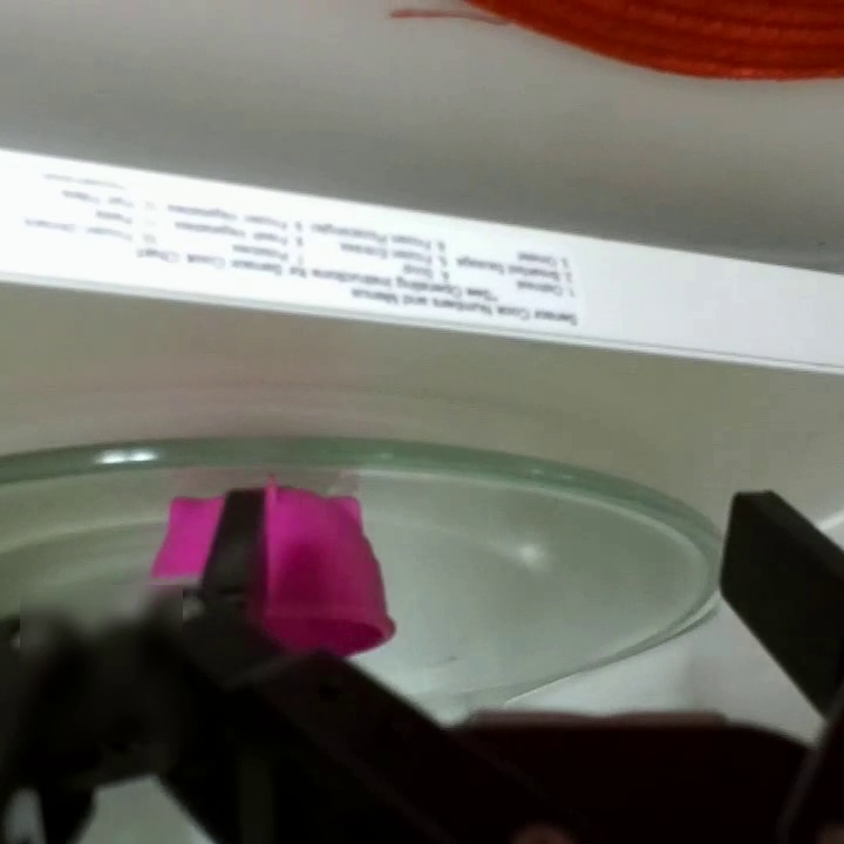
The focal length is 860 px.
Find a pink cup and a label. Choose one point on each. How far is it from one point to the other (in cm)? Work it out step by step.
Pink cup: at (319, 611), depth ≈ 18.6 cm
Label: at (210, 238), depth ≈ 17.7 cm
Offset across the image ≈ 8.2 cm
Depth offset = 18.6 - 17.7 = 0.9 cm
Distance = √(offset across the image² + depth offset²) = √(8.2² + 0.9²) = 8.2 cm
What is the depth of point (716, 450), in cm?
25.1
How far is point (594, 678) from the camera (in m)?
0.462
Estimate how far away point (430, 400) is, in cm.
21.4
